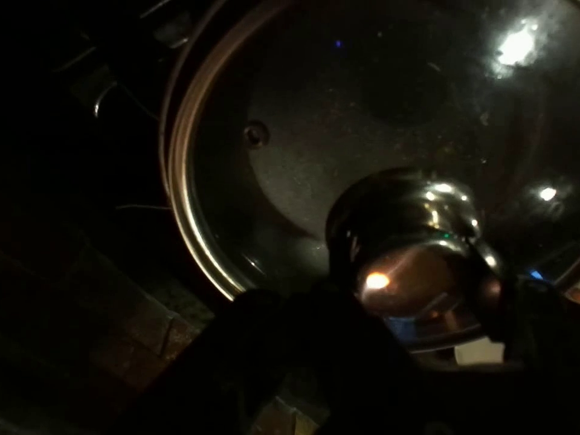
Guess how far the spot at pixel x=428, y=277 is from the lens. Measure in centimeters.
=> 13.5 cm
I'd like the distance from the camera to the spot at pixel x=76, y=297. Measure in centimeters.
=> 31.7 cm
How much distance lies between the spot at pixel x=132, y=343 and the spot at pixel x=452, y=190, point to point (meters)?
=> 0.285 m
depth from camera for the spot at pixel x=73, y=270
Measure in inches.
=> 12.8 in
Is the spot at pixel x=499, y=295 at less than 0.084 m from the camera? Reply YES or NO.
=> NO
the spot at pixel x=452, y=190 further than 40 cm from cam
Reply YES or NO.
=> NO
